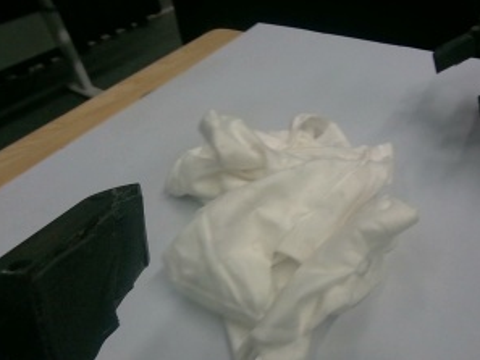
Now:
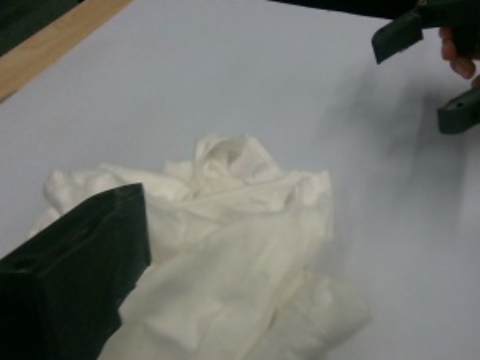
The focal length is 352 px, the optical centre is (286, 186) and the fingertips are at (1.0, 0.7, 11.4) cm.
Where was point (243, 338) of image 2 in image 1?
[322, 231]
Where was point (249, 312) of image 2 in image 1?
[328, 216]
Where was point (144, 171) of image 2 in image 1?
[257, 130]
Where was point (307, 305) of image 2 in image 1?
[372, 207]
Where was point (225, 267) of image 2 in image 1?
[313, 185]
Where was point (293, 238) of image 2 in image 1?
[363, 174]
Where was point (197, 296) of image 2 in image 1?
[292, 200]
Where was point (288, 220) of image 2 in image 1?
[360, 164]
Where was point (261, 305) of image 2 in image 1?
[337, 212]
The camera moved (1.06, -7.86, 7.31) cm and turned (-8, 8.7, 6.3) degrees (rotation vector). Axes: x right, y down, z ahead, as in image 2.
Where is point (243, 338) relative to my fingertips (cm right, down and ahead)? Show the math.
In image 1: (322, 231)
Lens distortion: small
With the camera's turn undone = (322, 231) rotated by (8, -8.7, -6.3) degrees = (270, 180)
Parallax in y = 180 - 338 = -158 px
Pixels from centre = 180 - 186 = -6 px
Depth = (focal length · move down - pixels from centre · move ahead) / parallax = (352 · (-7.86) - (-6) · 7.31) / (-158) = (-2766.72 - (-43.86)) / (-158) = -2722.86 / (-158) = 17.2 cm
Right of the camera = (x - centre x) · depth / focal length = (243 - 286) · 17.2 / 352 = -2.1 cm
Down from the camera = (y - centre y) · depth / focal length = (338 - 186) · 17.2 / 352 = 7.4 cm
Offset = (right, down, depth) - fingertips = (-2.1, 7.4, 17.2) - (1.0, 0.7, 11.4) = (-3.1, 6.7, 5.8) cm
Between the fingers? no
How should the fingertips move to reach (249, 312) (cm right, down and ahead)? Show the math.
In image 1: (328, 216)
Lens distortion: small
With the camera's turn undone = (328, 216) rotated by (8, -8.7, -6.3) degrees = (275, 165)
Parallax in y = 165 - 312 = -147 px
Pixels from centre = 165 - 186 = -21 px
Depth = (focal length · move down - pixels from centre · move ahead) / parallax = (352 · (-7.86) - (-21) · 7.31) / (-147) = (-2766.72 - (-153.51)) / (-147) = -2613.21 / (-147) = 17.8 cm
Right of the camera = (x - centre x) · depth / focal length = (249 - 286) · 17.8 / 352 = -1.9 cm
Down from the camera = (y - centre y) · depth / focal length = (312 - 186) · 17.8 / 352 = 6.4 cm
Offset = (right, down, depth) - fingertips = (-1.9, 6.4, 17.8) - (1.0, 0.7, 11.4) = (-2.9, 5.7, 6.4) cm
Between the fingers? no
